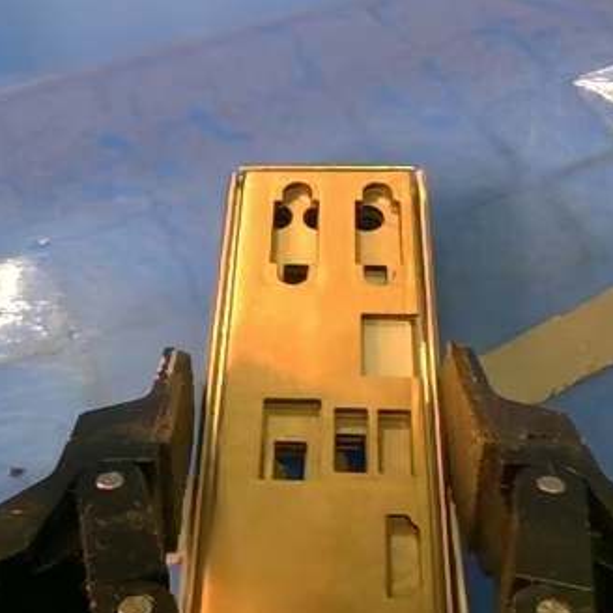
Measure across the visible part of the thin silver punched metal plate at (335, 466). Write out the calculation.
Actual span ~ 4.5 cm
Edge pixels: (198, 470), (440, 446)
Span in pixels = sqrt((440 - 198)**2 + (470 - 446)**2) = 243 px
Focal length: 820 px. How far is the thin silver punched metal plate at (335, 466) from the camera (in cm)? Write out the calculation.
Depth = focal length * actual span / span in pixels = 820 * 4.5 / 243 = 15.2 cm
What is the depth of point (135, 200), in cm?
20.7
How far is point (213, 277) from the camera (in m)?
0.193
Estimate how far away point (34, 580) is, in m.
0.110
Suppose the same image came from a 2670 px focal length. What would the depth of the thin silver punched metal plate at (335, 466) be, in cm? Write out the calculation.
Depth = focal length * actual span / span in pixels = 2670 * 4.5 / 243 = 49.4 cm
